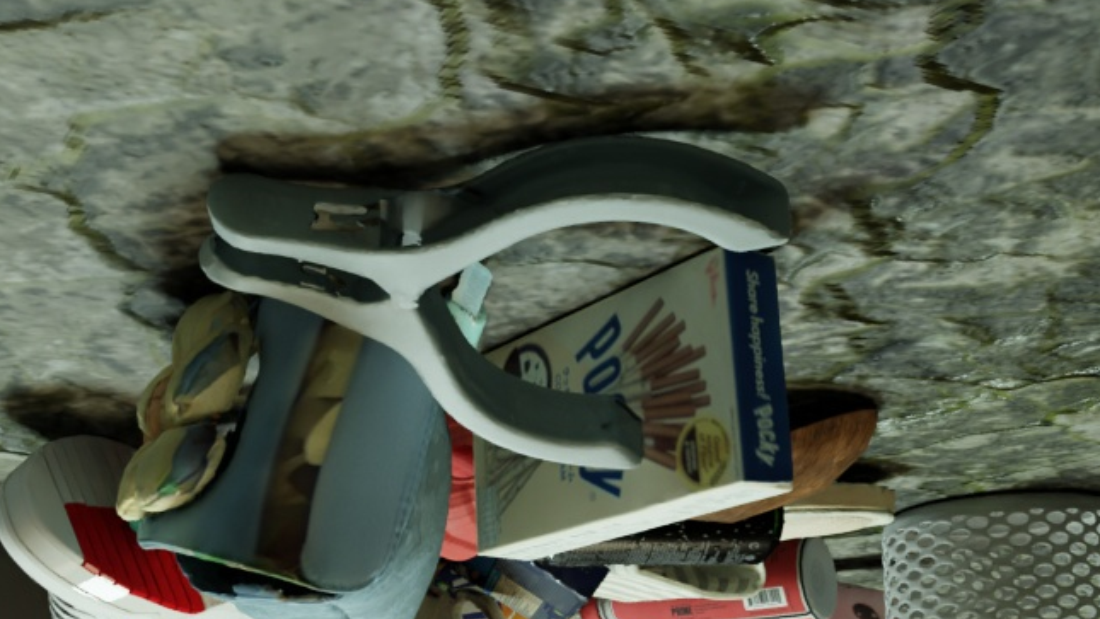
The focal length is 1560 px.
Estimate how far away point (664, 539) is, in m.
0.789
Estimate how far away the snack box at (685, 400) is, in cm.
56.7
